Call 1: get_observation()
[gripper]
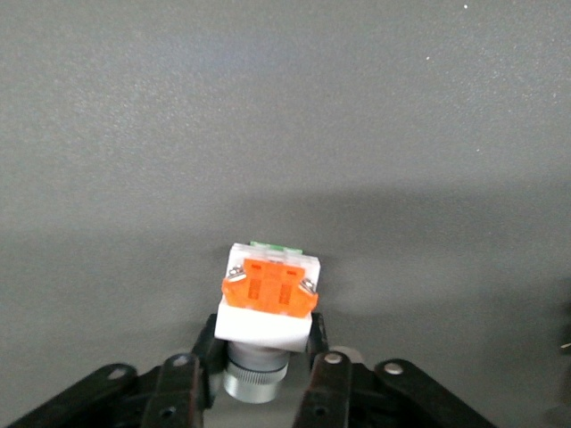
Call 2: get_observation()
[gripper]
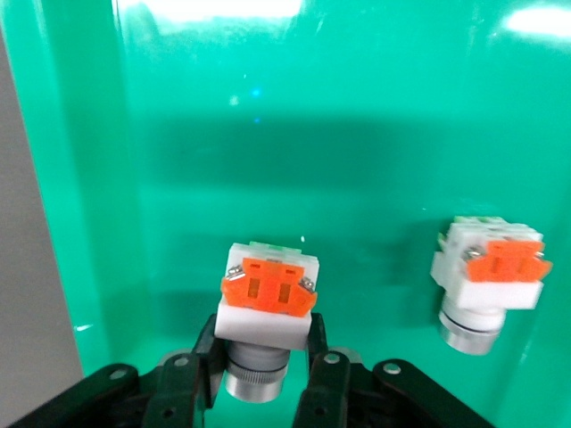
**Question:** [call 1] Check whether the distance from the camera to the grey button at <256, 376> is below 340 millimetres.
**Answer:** yes

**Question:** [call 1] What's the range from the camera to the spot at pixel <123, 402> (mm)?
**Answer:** 105 millimetres

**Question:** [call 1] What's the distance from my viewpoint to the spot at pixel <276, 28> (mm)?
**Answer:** 144 millimetres

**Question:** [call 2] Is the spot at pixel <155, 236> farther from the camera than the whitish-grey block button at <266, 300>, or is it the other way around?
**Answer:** the spot at pixel <155, 236>

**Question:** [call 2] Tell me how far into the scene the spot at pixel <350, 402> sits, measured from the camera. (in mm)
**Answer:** 104 millimetres

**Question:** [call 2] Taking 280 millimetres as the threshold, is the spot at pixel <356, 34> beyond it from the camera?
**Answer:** no

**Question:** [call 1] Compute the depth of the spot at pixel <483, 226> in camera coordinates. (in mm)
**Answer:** 159 millimetres

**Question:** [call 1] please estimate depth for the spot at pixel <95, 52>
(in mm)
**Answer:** 145 millimetres

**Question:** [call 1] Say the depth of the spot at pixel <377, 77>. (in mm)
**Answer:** 148 millimetres

